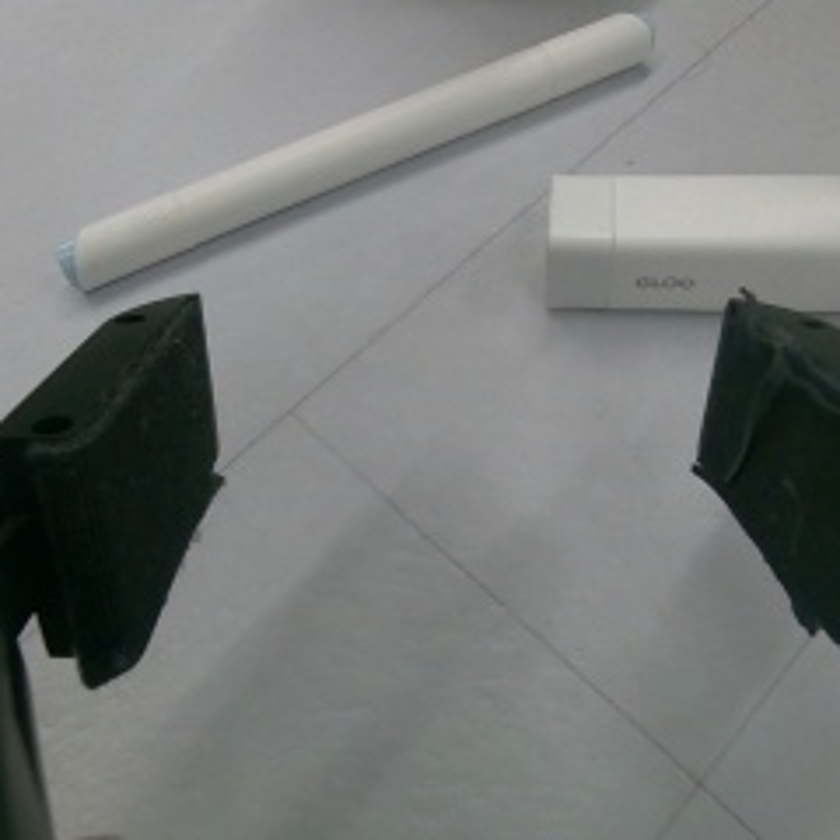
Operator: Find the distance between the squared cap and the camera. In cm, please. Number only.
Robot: 13.7
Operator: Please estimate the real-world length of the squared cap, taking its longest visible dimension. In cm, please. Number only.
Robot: 2.4
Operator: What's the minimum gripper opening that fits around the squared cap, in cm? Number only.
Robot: 1.1
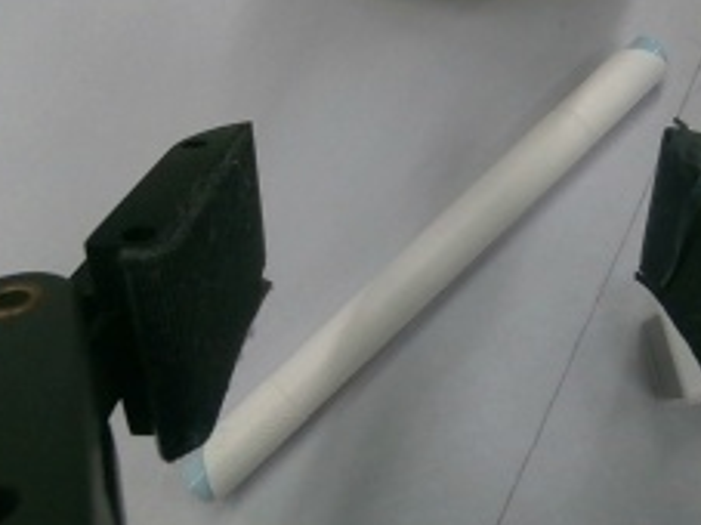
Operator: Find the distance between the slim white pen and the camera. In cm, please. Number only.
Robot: 15.1
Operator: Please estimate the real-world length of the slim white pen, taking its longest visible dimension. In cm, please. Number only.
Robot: 14.6
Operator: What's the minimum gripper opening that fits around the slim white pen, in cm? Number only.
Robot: 1.3
